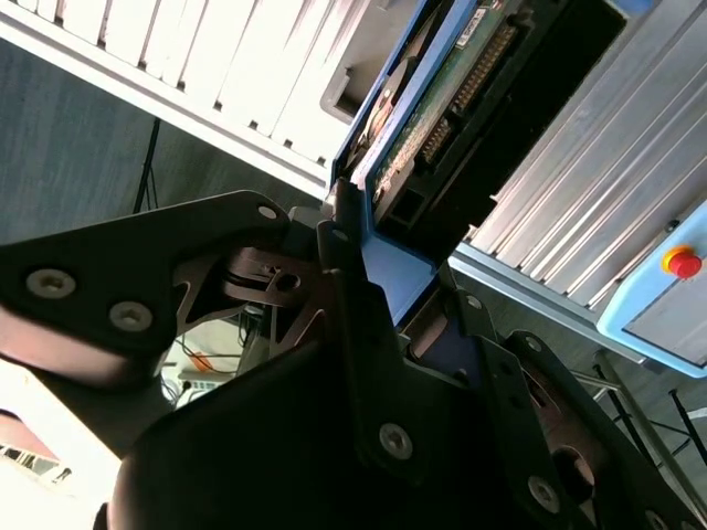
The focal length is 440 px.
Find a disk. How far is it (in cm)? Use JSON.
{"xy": [441, 99], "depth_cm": 11.9}
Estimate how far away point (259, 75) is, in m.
0.43
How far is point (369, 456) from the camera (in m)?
0.06
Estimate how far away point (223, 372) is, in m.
1.58
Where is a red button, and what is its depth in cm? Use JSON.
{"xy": [683, 264], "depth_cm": 47.2}
